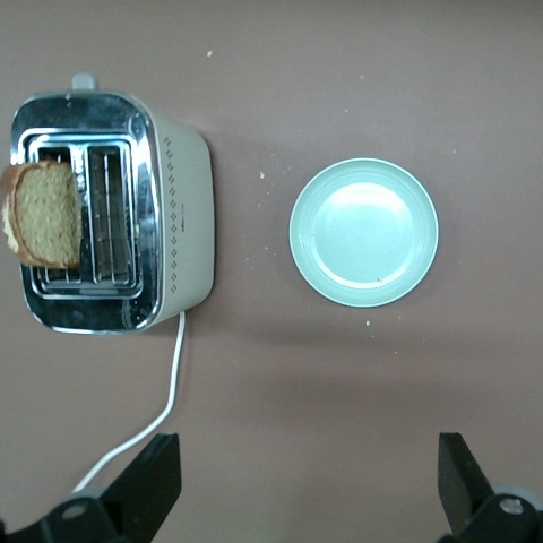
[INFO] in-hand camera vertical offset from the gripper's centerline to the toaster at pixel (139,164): 14.9 cm up
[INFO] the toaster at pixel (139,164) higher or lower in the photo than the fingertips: higher
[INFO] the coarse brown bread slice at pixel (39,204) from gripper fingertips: 40.0 cm
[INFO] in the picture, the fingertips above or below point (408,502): above
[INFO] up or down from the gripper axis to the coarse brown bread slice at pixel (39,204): up
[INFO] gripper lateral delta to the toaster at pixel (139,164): 18.8 cm left
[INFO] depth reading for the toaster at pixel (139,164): 43.3 cm
